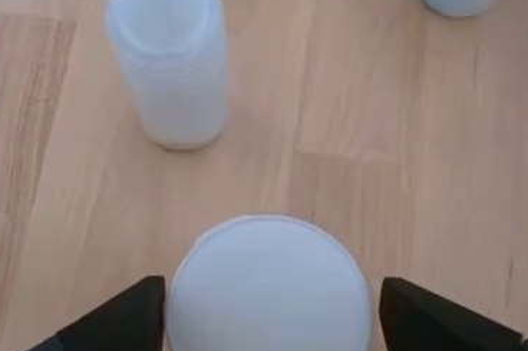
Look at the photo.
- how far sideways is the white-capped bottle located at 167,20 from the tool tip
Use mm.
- Left: 27 mm
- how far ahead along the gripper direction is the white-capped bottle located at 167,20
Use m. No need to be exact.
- Around 0.03 m
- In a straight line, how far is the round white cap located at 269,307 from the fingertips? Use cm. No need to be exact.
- Around 1 cm
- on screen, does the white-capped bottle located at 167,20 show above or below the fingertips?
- Above
